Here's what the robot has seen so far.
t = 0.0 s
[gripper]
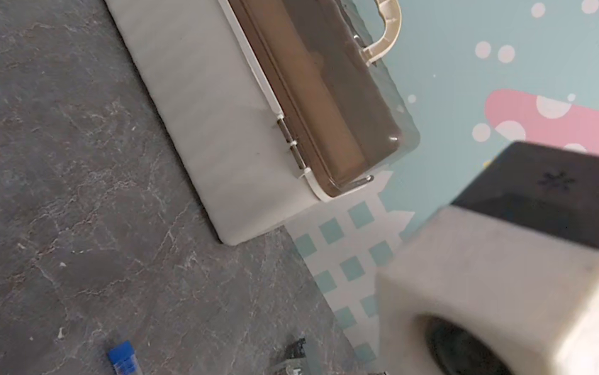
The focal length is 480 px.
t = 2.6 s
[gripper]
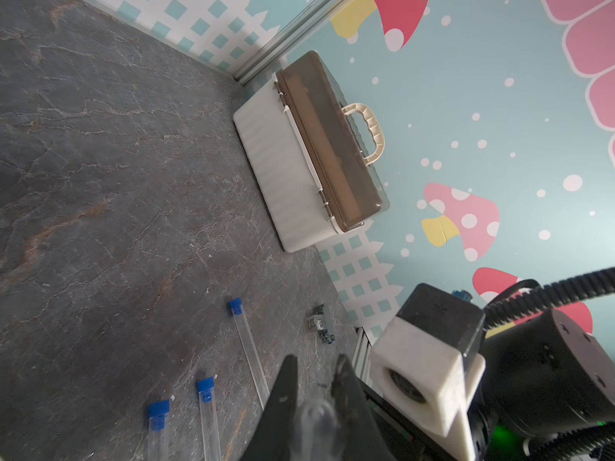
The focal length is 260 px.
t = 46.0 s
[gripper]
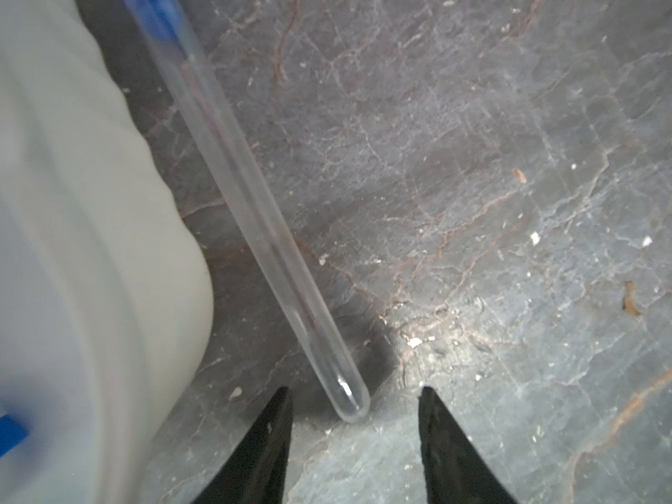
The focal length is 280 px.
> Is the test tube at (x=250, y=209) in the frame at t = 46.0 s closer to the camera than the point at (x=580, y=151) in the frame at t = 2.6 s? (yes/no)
Yes.
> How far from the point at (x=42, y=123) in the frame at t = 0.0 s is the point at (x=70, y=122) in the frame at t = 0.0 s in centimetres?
2.7 centimeters.
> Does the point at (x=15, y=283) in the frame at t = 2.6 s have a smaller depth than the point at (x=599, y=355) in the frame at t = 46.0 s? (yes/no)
No.
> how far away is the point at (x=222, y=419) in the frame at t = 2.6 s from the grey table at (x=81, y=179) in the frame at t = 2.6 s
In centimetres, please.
27.7 centimeters.
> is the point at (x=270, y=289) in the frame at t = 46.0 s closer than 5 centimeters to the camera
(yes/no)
No.
